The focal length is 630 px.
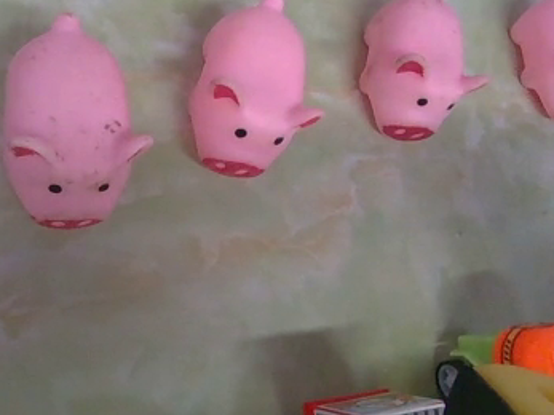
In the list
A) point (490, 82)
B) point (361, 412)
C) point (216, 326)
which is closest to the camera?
point (361, 412)

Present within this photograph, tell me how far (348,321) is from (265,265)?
3.1 cm

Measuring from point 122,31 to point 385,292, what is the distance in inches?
4.44

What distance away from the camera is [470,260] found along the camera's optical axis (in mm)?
221

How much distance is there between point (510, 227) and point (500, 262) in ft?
0.05

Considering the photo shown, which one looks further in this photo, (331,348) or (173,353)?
(331,348)

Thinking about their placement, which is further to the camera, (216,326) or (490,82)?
(490,82)

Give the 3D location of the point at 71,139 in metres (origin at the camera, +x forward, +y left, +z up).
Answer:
(0.137, 0.046, 0.015)

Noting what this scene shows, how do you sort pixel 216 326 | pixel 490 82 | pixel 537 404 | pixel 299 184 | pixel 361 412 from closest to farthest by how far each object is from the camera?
pixel 537 404
pixel 361 412
pixel 216 326
pixel 299 184
pixel 490 82

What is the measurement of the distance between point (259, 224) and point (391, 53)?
68 mm

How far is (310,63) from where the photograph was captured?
0.20 m

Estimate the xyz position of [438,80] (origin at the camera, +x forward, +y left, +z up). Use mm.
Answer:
(195, -48, 39)

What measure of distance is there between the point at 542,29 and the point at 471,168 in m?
0.06

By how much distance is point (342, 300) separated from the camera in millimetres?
194

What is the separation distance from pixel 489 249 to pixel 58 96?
0.16 metres

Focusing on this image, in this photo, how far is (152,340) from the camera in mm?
164

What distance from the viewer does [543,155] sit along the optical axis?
0.25 meters

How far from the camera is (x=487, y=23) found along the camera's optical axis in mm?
249

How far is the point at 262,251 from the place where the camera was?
184 millimetres

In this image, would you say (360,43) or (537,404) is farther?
(360,43)

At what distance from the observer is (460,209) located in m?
0.22

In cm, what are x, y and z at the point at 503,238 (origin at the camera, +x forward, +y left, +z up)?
(23.0, -7.8, -1.0)

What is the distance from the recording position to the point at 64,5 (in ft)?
0.55
